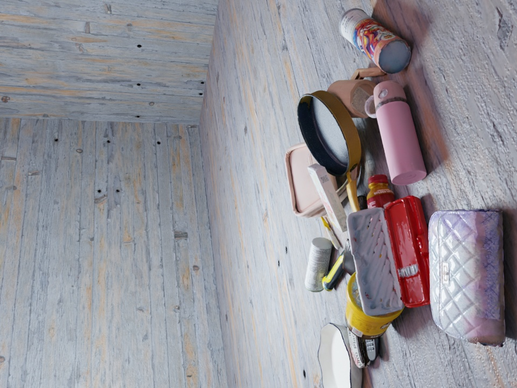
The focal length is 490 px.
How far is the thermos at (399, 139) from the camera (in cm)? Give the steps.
Edges: (378, 83), (412, 183)
Actual size across the line of sight ≈ 20.0 cm
Size in the image = √((412 − 378)² + (183 − 83)²) = 106 px
Depth = focal length × actual size ÷ size in the image = 490 × 20.0 ÷ 106 = 92.5 cm
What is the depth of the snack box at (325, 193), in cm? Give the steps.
Edges: (315, 163), (345, 231)
Actual size across the line of sight ≈ 17.1 cm
Size in the image = √((345 − 315)² + (231 − 163)²) = 74 px
Depth = focal length × actual size ÷ size in the image = 490 × 17.1 ÷ 74 = 113.2 cm
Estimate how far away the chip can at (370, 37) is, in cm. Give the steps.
Edges: (344, 13), (406, 67)
Actual size across the line of sight ≈ 16.9 cm
Size in the image = √((406 − 344)² + (67 − 13)²) = 82 px
Depth = focal length × actual size ÷ size in the image = 490 × 16.9 ÷ 82 = 101.0 cm
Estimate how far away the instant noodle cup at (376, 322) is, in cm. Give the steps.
Edges: (348, 280), (397, 317)
Actual size across the line of sight ≈ 12.5 cm
Size in the image = √((397 − 348)² + (317 − 280)²) = 61 px
Depth = focal length × actual size ÷ size in the image = 490 × 12.5 ÷ 61 = 100.4 cm
